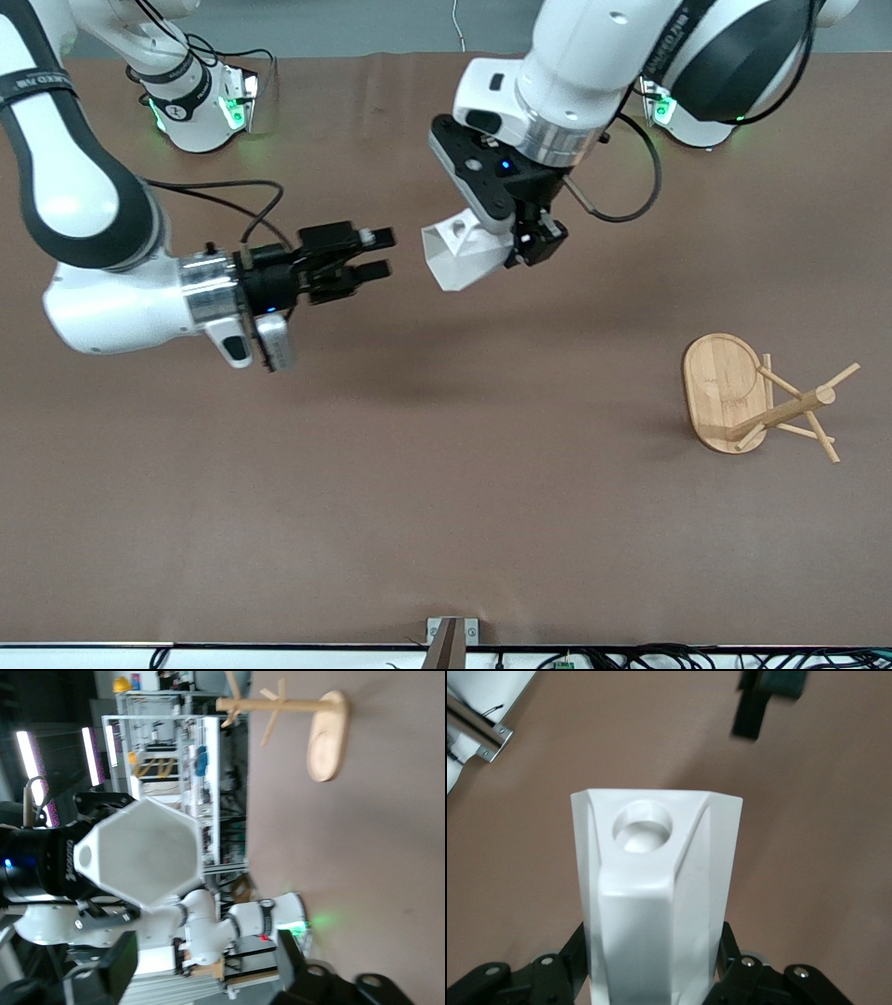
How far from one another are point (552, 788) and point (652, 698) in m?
0.295

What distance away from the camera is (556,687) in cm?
58.7

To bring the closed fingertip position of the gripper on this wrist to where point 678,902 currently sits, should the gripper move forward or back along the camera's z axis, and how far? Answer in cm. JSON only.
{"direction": "back", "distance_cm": 3.4}

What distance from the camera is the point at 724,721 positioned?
59.3 cm

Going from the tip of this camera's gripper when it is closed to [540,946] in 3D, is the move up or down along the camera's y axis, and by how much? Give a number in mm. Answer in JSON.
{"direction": "down", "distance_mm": 155}

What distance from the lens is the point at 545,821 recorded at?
567mm

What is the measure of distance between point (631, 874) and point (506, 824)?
0.564 m

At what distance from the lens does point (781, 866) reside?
0.573 m

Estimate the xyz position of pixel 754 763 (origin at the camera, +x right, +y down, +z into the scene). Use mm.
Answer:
(182, -169, 588)

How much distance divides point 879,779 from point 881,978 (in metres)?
0.427

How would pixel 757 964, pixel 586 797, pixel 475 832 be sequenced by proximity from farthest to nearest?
pixel 475 832 > pixel 586 797 > pixel 757 964

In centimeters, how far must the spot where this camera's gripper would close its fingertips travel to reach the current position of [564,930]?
45.7

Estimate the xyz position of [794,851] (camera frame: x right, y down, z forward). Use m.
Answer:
(0.263, 0.024, 0.577)

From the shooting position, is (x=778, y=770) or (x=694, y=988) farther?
(x=778, y=770)

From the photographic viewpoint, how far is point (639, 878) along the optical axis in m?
0.109

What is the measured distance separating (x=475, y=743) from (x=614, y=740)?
0.290 meters

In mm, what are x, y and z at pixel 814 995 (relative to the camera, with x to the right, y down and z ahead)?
(48, 52, 91)

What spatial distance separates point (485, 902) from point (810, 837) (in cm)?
69.9

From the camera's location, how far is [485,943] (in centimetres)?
54.5

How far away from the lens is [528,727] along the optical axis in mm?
579

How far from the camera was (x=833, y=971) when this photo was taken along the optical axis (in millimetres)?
562

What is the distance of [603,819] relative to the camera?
129 millimetres

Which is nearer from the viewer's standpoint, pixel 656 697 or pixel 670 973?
pixel 670 973

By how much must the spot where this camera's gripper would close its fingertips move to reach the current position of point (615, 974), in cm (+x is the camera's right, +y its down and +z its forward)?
(-1.4, -0.4, -4.6)

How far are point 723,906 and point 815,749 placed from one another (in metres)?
0.576

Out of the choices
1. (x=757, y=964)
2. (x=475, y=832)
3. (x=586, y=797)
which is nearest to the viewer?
(x=757, y=964)

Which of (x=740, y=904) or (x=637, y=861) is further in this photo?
(x=740, y=904)
